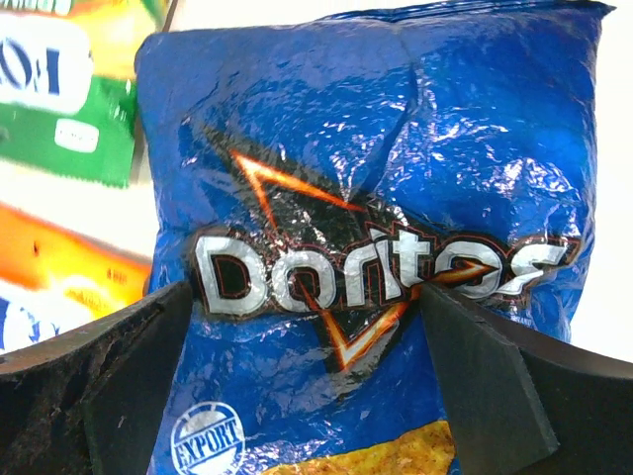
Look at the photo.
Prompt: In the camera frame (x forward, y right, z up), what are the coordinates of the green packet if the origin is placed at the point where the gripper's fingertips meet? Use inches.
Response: (0.3, -3.9, 3.9)

